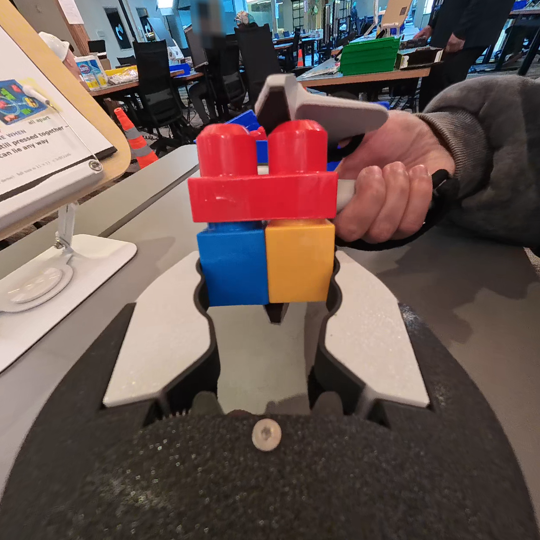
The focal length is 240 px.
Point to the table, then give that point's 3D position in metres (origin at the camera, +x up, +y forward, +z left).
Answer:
[447, 293], at (-0.024, 0.242, -0.181)

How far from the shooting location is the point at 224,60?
2.873 metres

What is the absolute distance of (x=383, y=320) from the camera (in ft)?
0.266

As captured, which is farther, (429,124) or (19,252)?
(19,252)

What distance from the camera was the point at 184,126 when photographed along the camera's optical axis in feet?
9.977

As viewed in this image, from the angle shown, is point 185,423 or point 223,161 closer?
point 185,423

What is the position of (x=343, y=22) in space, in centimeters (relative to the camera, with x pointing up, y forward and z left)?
(420.6, 403.0, -125.2)

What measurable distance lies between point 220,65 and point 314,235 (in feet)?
12.179

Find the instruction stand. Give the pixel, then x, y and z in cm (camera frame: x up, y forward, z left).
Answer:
(33, 133), at (13.7, 23.9, 23.7)

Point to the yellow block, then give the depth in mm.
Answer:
(298, 262), 112 mm

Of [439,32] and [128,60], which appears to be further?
[128,60]

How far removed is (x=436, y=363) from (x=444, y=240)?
29.6 cm

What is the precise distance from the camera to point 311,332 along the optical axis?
0.229 meters

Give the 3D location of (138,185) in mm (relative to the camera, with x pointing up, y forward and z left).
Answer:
(196, 555, 307)

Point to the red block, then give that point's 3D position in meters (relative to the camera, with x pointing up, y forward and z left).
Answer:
(261, 198), at (0.031, 0.103, 0.003)

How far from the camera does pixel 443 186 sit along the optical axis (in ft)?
0.572

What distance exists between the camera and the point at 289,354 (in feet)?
0.709

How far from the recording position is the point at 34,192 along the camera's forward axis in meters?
0.216

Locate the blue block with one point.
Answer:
(234, 267)

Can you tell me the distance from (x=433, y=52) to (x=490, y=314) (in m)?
1.640

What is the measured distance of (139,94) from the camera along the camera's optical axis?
2.339 metres

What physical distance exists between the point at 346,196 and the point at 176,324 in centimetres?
15.1
